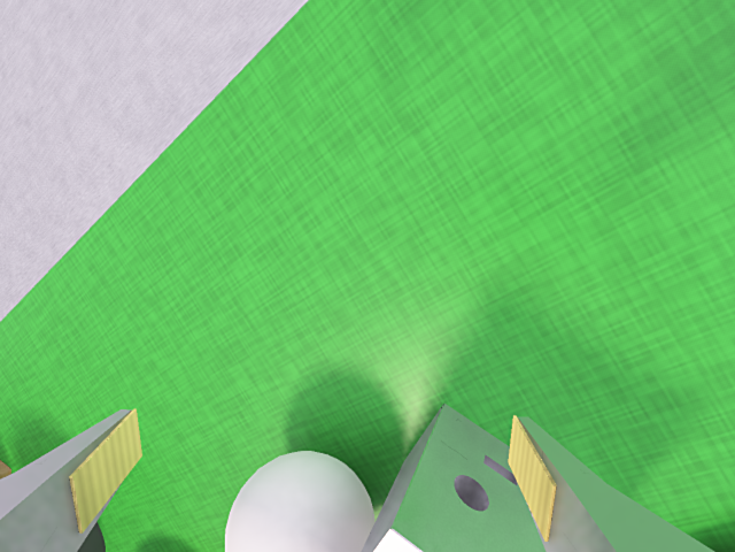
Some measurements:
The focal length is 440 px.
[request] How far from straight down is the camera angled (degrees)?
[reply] 26°
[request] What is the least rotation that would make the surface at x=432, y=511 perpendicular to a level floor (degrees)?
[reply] 0°
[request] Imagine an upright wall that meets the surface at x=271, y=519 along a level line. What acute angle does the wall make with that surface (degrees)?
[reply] 40°
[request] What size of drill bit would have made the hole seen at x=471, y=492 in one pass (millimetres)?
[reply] 15 mm
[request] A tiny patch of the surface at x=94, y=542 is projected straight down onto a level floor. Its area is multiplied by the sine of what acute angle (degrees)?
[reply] 1°
